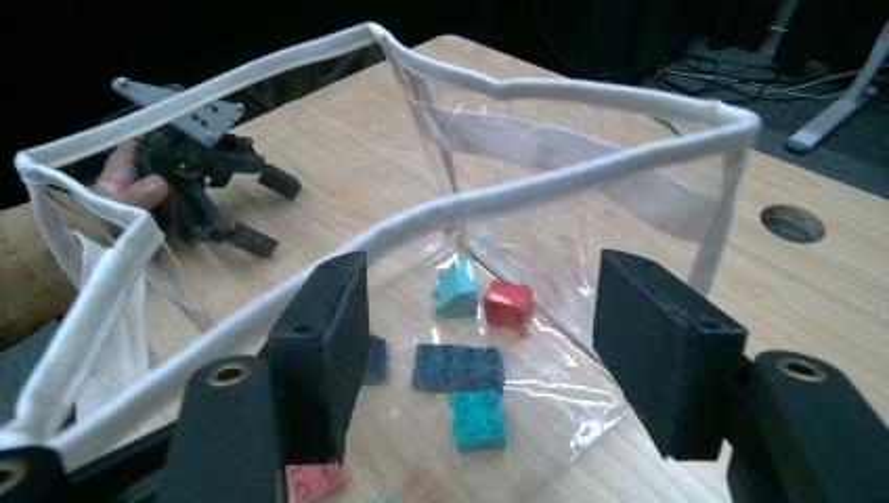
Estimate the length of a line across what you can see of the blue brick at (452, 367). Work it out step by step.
Real span ≈ 6.0 cm
Edges: (414, 367), (502, 369)
Span in the image = sqrt((502 - 414)^2 + (369 - 367)^2) = 88 px
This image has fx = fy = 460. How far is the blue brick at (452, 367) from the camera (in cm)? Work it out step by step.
Depth = focal length * real span / span in the image = 460 * 6.0 / 88 = 31.4 cm
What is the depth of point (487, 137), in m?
0.249
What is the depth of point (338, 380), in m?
0.076
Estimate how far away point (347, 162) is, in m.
0.507
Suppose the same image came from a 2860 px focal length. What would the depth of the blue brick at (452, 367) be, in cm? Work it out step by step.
Depth = focal length * real span / span in the image = 2860 * 6.0 / 88 = 195.0 cm
